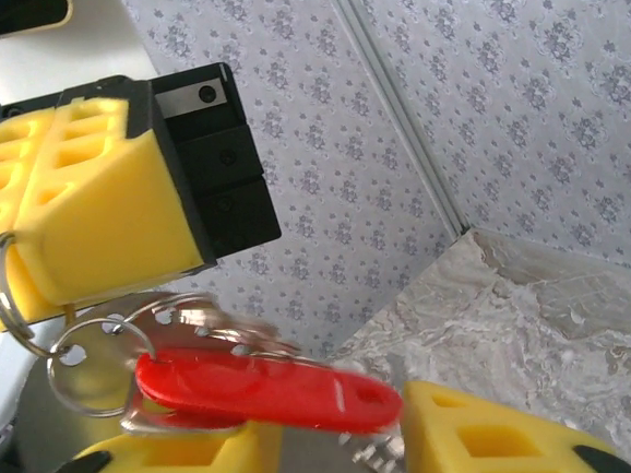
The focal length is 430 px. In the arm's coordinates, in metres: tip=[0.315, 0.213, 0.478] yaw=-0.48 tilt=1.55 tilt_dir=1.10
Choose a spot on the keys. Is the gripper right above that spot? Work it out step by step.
Keys: at (269, 389)
Where the gripper would land: (340, 403)
Error right in the image ≈ -0.002 m
Error up in the image ≈ -0.013 m, after correcting for the viewing angle (in raw pixels, the point is above the landing spot)
Image right, in the arm's axes = (cos(yaw), sin(yaw)) = (cos(-0.48), sin(-0.48)) = (0.887, -0.462)
Image up, in the arm's axes = (-sin(yaw), cos(yaw)) = (0.462, 0.887)
Move = error right · image right + error up · image up = -0.002 · (0.887, -0.462) + (-0.013) · (0.462, 0.887) = (-0.008, -0.011) m
New position = tip + move = (0.315, 0.213) + (-0.008, -0.011) = (0.307, 0.202) m
Length of the move = √((-0.008)² + (-0.011)²) = 0.014 m
Lined up (within 0.02 m)? 0.014 < 0.02, so yes
